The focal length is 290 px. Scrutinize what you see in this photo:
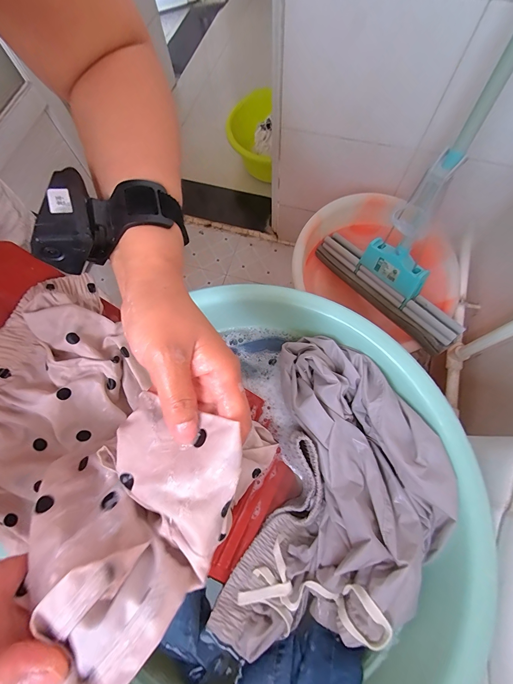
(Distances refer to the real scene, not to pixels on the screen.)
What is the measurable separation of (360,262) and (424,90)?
361 mm

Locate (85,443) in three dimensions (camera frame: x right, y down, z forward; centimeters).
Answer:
(-16.8, 10.0, 28.9)

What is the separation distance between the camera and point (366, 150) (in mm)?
721

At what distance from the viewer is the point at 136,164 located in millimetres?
213

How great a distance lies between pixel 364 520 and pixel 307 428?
10.2 cm

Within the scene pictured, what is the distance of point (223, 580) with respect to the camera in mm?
324

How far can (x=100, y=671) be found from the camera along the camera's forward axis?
138 millimetres

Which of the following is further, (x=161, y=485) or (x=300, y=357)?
(x=300, y=357)

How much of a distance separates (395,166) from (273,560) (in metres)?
0.816

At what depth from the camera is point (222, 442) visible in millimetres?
173

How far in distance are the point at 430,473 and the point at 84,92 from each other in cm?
43.7

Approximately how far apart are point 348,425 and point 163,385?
0.241m

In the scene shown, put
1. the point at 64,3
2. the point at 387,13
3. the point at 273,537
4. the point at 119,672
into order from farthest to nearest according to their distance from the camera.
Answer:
the point at 387,13 → the point at 273,537 → the point at 64,3 → the point at 119,672

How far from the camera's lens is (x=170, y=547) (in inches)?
6.64

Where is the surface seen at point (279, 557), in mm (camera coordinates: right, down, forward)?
(25, 235, 321)

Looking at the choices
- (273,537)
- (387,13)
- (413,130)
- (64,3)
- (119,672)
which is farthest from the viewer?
(413,130)

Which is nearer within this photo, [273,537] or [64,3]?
[64,3]

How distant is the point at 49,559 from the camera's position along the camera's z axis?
16.3cm

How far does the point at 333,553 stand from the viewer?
30.8cm

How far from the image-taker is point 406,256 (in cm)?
58.9

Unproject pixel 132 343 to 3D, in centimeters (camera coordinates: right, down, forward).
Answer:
(-7.2, 0.1, 17.1)

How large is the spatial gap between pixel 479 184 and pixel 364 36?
1.375 ft
